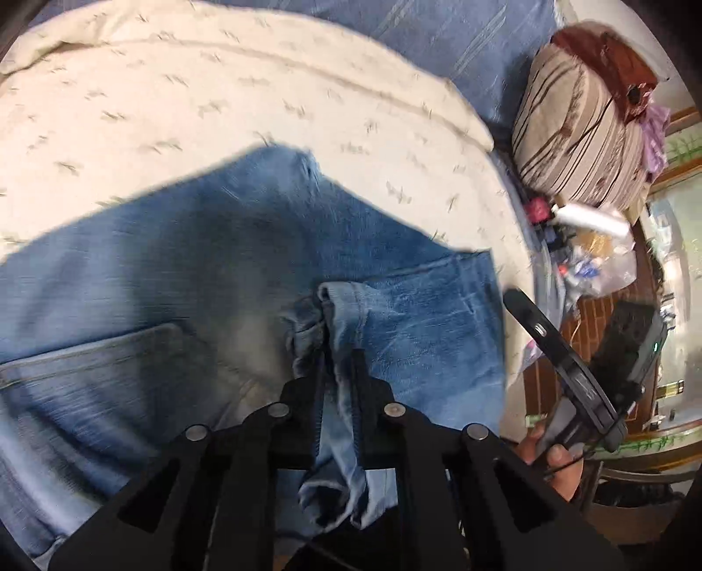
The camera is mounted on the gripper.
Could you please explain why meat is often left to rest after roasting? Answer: Resting lets the juices settle back through the meat, so less is lost when it is carved.
What is the direct line distance between the pants seen at x=211, y=264 and the spot at x=406, y=83? (in centimeters) Answer: 34.2 cm.
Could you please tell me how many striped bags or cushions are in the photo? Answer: There is one striped bag or cushion, near the upper right.
Give me the depth of the pants seen at x=211, y=264. (in centimeters) Answer: 12.3 cm.
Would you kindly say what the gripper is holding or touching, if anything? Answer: A piece of blue denim.
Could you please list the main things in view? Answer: In view are blue denim clothing, a cream patterned cloth, a striped bag or cushion, a clear plastic bag, a person's hand and black gripper devices.
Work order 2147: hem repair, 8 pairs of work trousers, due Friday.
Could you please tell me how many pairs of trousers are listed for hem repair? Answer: The work order lists 8 pairs of work trousers.
